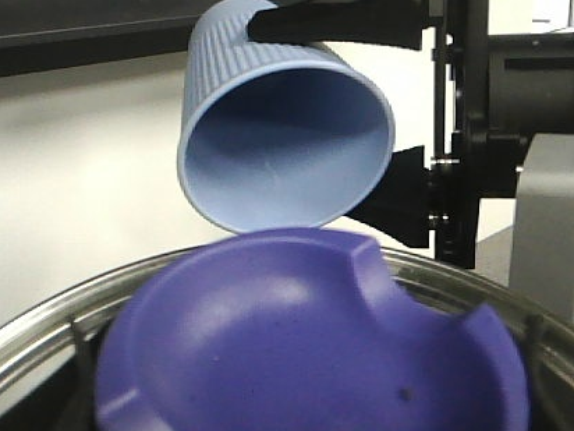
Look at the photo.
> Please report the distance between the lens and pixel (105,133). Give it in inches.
20.0
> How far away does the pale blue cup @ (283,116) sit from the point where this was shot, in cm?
32.4
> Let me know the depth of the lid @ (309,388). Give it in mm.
109
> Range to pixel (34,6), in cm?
40.3
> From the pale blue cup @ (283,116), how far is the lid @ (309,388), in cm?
22.7
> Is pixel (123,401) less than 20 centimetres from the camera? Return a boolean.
True
